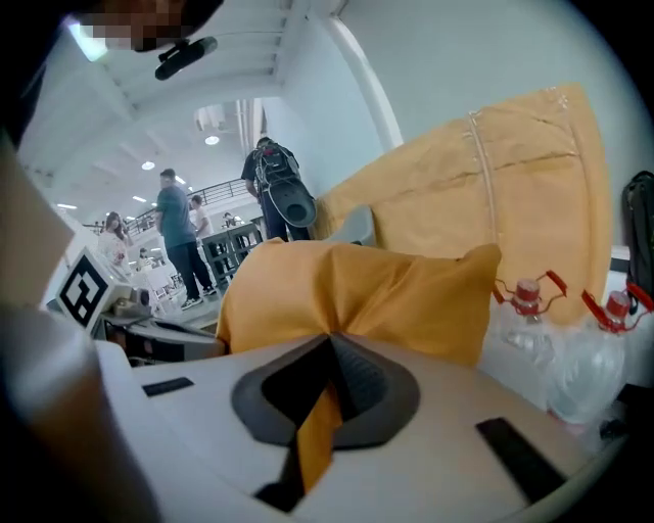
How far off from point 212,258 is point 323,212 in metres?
1.73

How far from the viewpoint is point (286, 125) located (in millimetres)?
1700

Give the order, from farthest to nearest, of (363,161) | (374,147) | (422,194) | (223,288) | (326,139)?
(223,288), (326,139), (363,161), (374,147), (422,194)

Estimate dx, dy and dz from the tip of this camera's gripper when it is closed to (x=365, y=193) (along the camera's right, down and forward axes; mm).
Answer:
(231, -433, 781)

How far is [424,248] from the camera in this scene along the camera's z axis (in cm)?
65.4

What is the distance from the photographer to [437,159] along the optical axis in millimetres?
457

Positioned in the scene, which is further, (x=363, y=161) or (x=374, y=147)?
(x=363, y=161)

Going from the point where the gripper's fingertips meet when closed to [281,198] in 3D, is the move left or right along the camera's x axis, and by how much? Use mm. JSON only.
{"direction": "left", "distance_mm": 368}

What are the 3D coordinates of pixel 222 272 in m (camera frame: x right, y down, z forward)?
(-1.616, 0.254, 2.055)

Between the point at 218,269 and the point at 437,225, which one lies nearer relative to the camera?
the point at 437,225

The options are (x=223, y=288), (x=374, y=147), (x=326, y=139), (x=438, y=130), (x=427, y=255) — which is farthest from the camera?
(x=223, y=288)

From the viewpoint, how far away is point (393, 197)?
0.71 metres

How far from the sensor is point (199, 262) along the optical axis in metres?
1.72

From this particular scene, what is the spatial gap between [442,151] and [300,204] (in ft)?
3.22

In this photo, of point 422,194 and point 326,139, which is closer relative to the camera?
point 422,194

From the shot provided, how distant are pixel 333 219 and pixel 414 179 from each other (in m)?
0.83

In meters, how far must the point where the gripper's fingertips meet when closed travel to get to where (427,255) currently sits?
0.72

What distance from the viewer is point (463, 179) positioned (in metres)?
0.40

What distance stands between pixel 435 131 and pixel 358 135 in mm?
532

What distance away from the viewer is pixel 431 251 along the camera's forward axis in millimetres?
626

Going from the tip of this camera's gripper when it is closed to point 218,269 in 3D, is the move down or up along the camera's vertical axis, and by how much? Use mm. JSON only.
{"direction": "down", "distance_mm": 149}

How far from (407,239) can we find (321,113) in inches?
48.65

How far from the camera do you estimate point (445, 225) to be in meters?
0.53

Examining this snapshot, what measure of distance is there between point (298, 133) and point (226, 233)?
5.293 feet

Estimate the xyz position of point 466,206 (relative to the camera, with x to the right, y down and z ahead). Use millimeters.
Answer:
(497, -176, 430)

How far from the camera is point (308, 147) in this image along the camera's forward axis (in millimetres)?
1420

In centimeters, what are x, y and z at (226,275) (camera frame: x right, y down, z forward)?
(-154.8, 29.9, 206.5)
